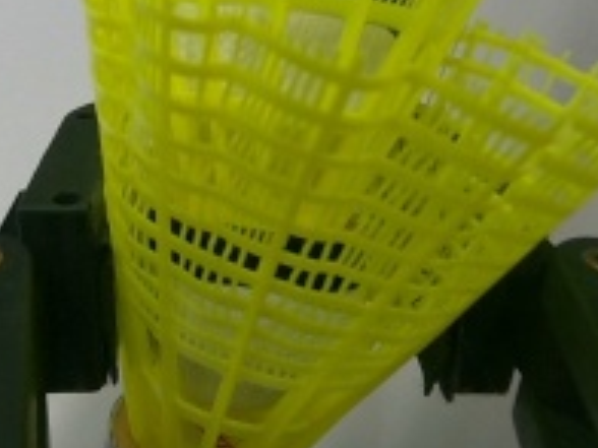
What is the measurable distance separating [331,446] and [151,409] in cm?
6.2

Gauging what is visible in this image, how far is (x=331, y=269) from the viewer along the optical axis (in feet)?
0.220

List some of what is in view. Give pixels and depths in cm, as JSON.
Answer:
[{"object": "yellow shuttlecocks", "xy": [309, 166], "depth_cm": 6.0}]

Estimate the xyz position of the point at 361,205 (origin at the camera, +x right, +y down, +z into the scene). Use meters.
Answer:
(0.006, -0.002, 0.063)

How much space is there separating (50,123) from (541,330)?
17.4 centimetres

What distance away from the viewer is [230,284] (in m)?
0.070

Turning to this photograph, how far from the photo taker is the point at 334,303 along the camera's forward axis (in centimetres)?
7.0

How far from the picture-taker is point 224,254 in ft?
0.223

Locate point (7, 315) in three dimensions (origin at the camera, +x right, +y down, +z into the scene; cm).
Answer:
(-3.0, 0.9, 6.5)

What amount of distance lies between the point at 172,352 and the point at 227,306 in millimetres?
11

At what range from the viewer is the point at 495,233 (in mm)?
66

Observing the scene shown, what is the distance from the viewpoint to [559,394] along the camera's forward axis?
0.084 metres

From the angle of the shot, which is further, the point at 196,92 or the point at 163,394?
the point at 163,394

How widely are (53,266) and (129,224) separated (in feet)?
0.052

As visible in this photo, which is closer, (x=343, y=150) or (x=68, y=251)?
(x=343, y=150)

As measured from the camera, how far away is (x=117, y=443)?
0.298 ft

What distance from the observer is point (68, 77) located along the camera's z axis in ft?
0.745

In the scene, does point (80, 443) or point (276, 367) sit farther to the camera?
point (80, 443)
